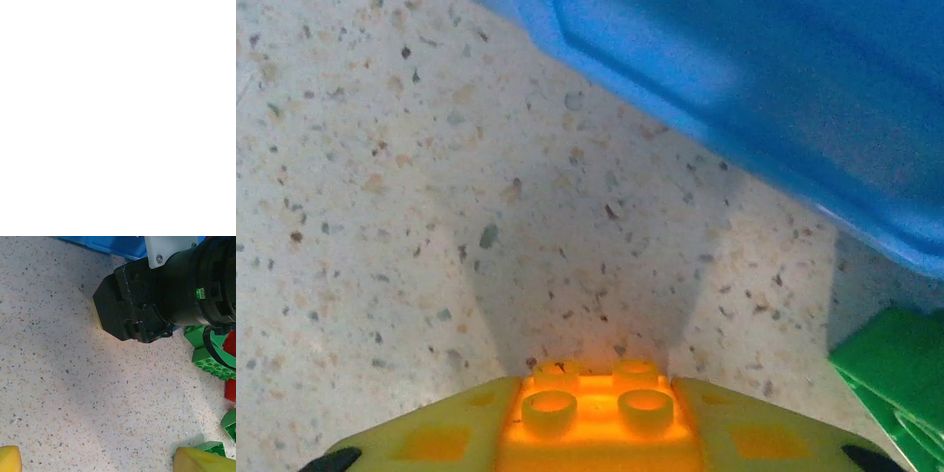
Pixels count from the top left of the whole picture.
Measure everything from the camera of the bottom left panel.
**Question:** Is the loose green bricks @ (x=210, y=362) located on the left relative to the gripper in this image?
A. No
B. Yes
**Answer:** A. No

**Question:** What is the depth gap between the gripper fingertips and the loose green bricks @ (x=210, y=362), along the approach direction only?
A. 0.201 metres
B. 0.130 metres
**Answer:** A. 0.201 metres

